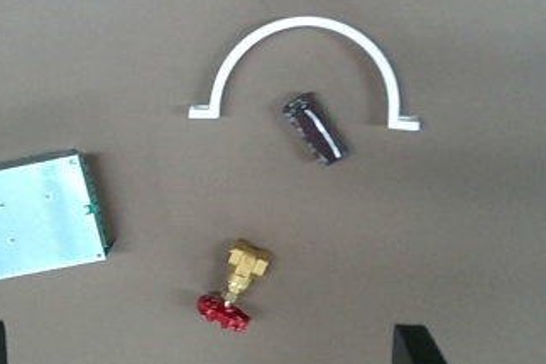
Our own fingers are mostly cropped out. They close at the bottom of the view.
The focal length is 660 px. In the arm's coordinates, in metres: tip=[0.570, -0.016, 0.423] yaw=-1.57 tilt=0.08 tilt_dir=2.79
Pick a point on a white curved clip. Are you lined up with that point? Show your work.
White curved clip: at (308, 21)
Going straight down, the gripper lands at: (241, 104)
Gap right in the image ≈ 0.058 m
Gap up in the image ≈ 0.074 m
Image right, in the arm's axes = (cos(yaw), sin(yaw)) = (cos(-1.57), sin(-1.57)) = (0.001, -1.000)
Image up, in the arm's axes = (-sin(yaw), cos(yaw)) = (1.000, 0.001)
Move = gap right * image right + gap up * image up = 0.058 * (0.001, -1.000) + 0.074 * (1.000, 0.001) = (0.074, -0.058) m
Target = tip + move = (0.570, -0.016) + (0.074, -0.058) = (0.644, -0.074) m
Length of the move = sqrt(0.074^2 + (-0.058)^2) = 0.094 m
Lined up (within 0.02 m)? 0.094 >= 0.02, so no
